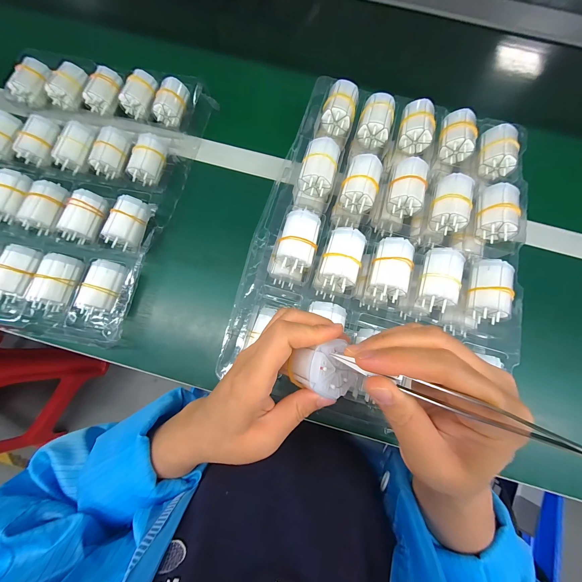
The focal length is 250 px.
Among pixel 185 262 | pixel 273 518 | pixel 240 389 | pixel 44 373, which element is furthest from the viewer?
pixel 44 373

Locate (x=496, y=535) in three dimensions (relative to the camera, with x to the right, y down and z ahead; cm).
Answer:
(14.7, 17.5, 17.8)

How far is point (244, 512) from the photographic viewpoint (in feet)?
0.60

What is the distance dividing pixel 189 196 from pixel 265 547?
1.241ft

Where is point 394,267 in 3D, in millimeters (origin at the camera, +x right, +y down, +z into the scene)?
(107, -24, 258)

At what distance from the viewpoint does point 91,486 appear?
192mm

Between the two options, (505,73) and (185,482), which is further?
(505,73)

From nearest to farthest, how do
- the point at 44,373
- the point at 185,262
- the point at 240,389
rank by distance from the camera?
the point at 240,389 → the point at 185,262 → the point at 44,373

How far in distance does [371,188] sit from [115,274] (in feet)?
1.00

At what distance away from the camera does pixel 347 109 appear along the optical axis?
0.993 feet

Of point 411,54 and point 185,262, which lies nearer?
point 185,262

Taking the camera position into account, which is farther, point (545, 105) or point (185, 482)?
point (545, 105)

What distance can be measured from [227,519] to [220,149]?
428 millimetres

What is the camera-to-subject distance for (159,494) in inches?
7.23

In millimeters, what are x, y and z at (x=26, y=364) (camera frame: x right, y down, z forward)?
(-652, 182, 617)

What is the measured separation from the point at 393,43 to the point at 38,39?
45.81 inches

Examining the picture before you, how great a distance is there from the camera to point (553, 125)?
985 millimetres

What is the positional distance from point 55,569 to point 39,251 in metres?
0.29

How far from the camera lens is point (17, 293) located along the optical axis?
0.27m

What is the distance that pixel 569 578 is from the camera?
1063 mm

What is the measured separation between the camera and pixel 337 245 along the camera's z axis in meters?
0.26

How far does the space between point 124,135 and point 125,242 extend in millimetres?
157

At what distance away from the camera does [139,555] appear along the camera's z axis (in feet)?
0.46
